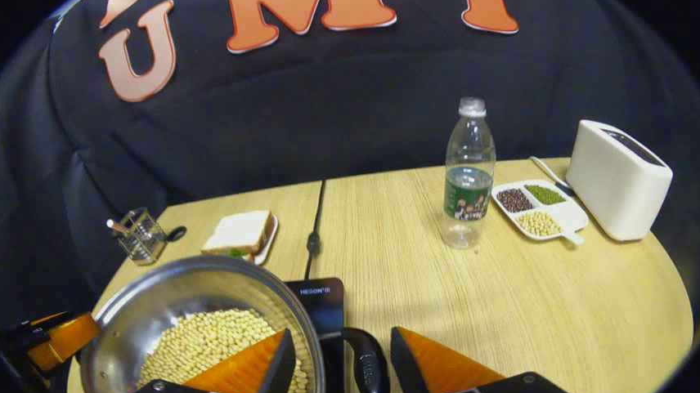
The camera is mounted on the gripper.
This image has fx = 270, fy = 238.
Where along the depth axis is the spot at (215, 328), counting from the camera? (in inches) Looks like 8.0 in.
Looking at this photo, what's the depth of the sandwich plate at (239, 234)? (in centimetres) It's 36.4 cm away.
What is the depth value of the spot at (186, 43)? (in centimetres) Somewhere near 40.3 cm.
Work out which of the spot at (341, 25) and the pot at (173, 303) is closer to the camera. That's the pot at (173, 303).
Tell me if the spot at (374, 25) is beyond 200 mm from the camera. Yes
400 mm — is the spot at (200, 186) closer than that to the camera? No
